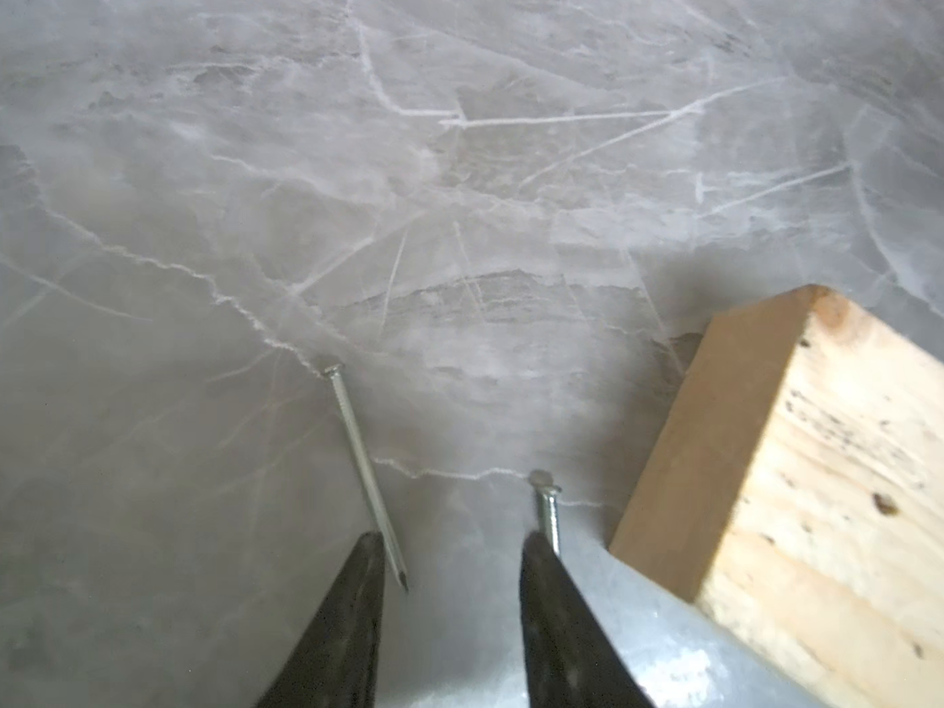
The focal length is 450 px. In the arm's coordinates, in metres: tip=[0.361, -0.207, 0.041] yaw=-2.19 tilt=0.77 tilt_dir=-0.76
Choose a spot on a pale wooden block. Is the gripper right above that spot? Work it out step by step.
Pale wooden block: pixel (852, 508)
Going straight down, the gripper lands at: (436, 536)
Error right in the image: about 0.088 m
Error up in the image: about 0.010 m
Image right, in the arm's axes = (cos(yaw), sin(yaw)) = (cos(-2.19), sin(-2.19)) = (-0.580, -0.814)
Image up, in the arm's axes = (-sin(yaw), cos(yaw)) = (0.814, -0.580)
Move = error right * image right + error up * image up = 0.088 * (-0.580, -0.814) + 0.010 * (0.814, -0.580) = (-0.043, -0.077) m
New position = tip + move = (0.361, -0.207) + (-0.043, -0.077) = (0.318, -0.284) m
Length of the move = sqrt((-0.043)^2 + (-0.077)^2) = 0.088 m
Lined up (within 0.02 m)? 0.088 >= 0.02, so no
